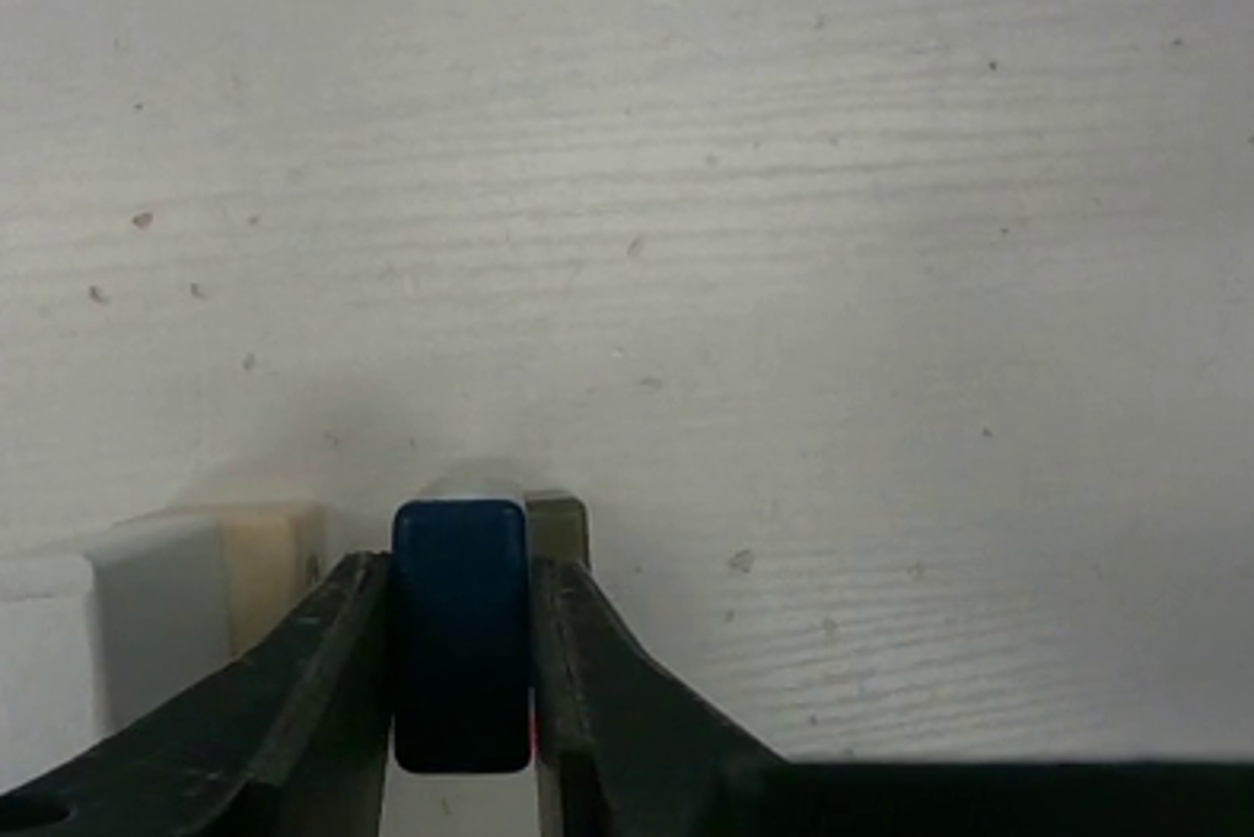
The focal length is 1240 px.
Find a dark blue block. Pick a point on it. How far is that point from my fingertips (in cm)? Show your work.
Where the fingertips would meet: pixel (448, 648), depth ≈ 14.8 cm
Dark blue block: pixel (463, 641), depth ≈ 14.0 cm
Ahead = object depth − fingertip depth = 14.0 − 14.8 = -0.8 cm
Right of the fingertips ≈ 0.2 cm
Down from the fingertips ≈ -0.2 cm
Straight-line distance = √(ahead² + right² + down²) = √((-0.8)² + 0.2² + (-0.2)²) = 0.8 cm
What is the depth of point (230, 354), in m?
0.221
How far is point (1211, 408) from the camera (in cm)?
22.5
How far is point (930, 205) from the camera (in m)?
0.224
